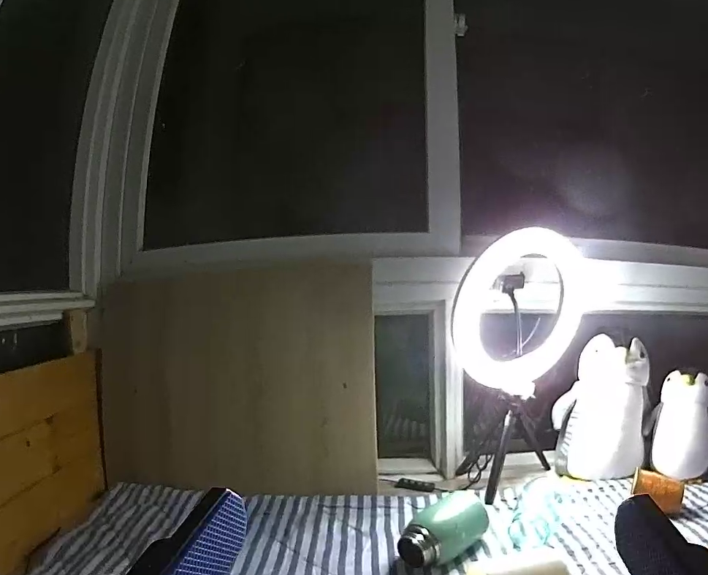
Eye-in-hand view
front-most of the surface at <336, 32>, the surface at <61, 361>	surface at <61, 361>
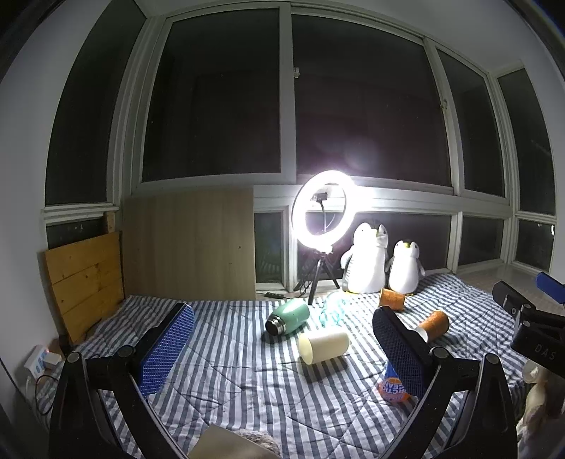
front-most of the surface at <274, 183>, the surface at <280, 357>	surface at <280, 357>
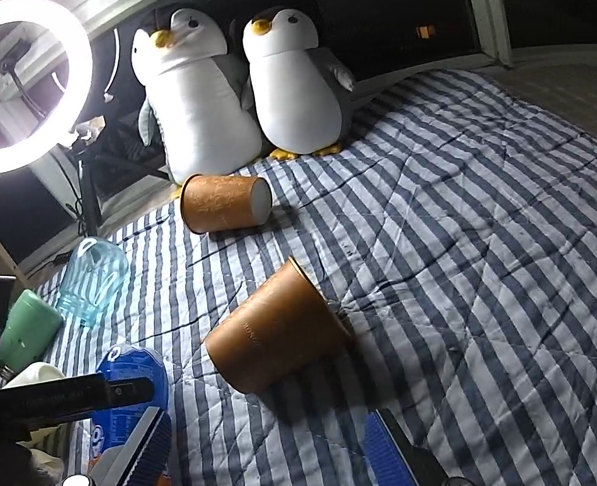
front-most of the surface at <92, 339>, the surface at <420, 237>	surface at <420, 237>
